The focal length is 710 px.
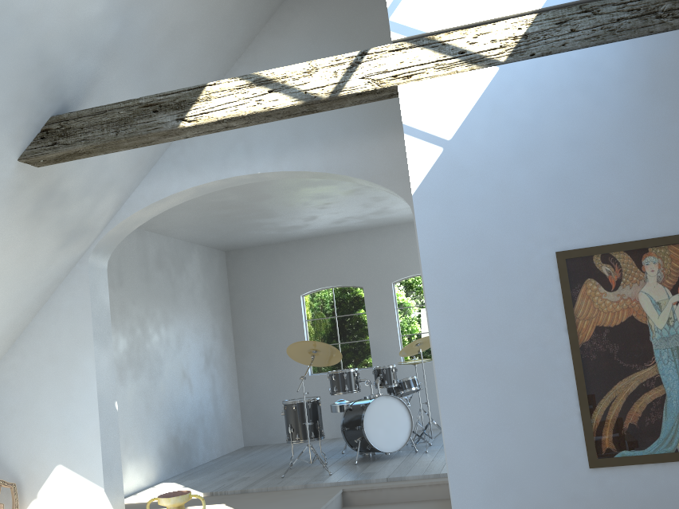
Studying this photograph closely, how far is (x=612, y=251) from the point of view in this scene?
340 centimetres

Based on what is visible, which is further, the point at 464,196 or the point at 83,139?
the point at 83,139

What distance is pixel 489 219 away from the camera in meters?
3.57

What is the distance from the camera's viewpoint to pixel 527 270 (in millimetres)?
3498

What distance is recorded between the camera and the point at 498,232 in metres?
3.55

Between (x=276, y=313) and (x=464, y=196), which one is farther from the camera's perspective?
(x=276, y=313)

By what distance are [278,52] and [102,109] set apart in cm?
162

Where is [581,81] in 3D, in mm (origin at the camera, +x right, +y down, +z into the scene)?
(1216, -869, 3528)

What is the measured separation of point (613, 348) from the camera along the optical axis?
132 inches

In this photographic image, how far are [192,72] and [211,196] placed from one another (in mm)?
2302

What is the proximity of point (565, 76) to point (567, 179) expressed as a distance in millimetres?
532

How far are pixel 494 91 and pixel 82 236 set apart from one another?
3344 mm

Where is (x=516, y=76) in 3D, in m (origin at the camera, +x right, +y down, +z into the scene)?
(0.91, -0.91, 3.61)

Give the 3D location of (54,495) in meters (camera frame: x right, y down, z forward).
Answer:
(-2.17, 1.84, 5.43)

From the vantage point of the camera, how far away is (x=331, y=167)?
5.15m

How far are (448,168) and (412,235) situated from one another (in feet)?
21.5

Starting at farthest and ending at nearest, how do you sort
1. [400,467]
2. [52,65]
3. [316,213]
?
[316,213]
[400,467]
[52,65]

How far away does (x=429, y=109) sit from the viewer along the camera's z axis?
3.71 meters

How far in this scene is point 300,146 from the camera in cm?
523

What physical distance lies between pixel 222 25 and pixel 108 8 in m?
1.06

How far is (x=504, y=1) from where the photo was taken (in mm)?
3668

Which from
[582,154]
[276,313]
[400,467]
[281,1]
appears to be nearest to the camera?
[582,154]

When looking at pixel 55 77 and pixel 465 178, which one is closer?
pixel 465 178
